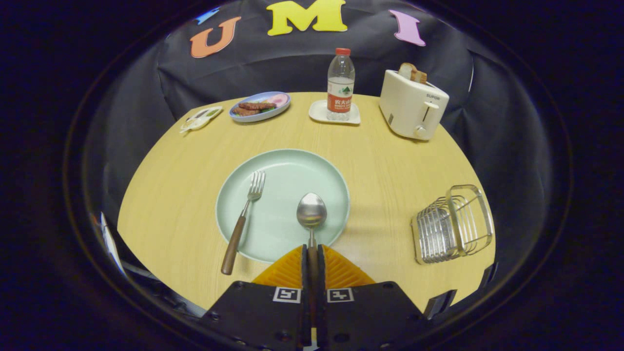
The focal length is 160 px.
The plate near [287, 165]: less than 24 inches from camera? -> Yes
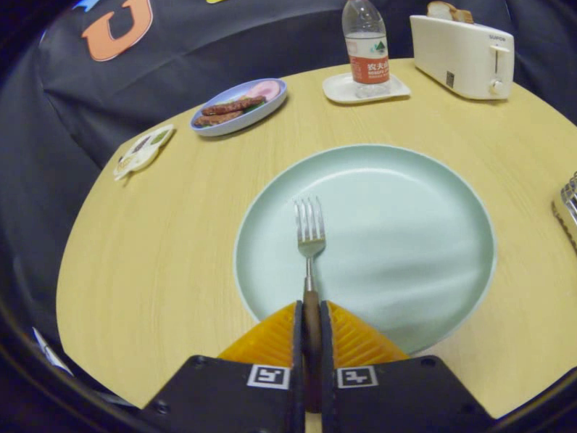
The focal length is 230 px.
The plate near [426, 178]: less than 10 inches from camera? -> Yes
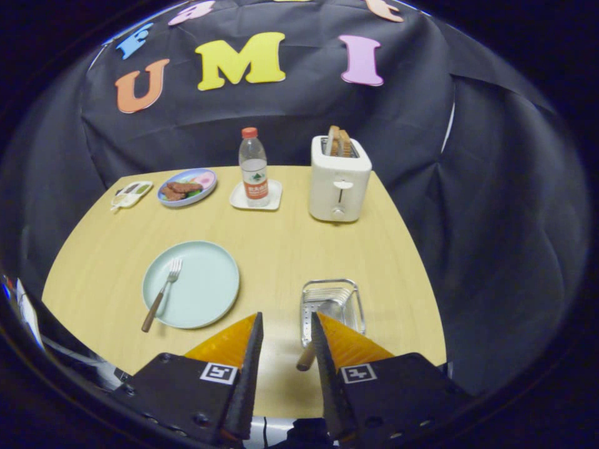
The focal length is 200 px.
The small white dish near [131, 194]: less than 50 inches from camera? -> Yes
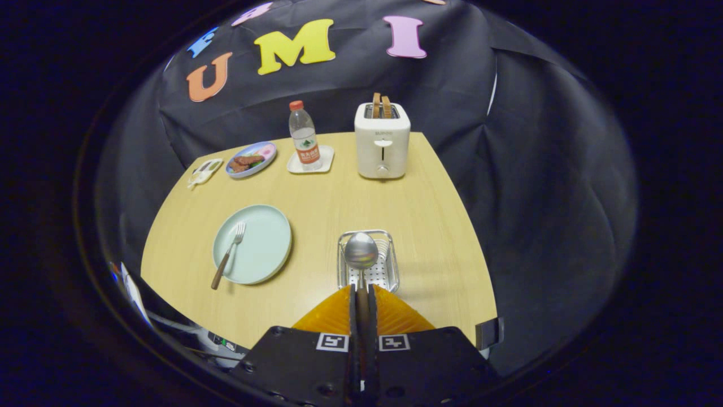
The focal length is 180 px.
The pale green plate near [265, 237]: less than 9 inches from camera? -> No
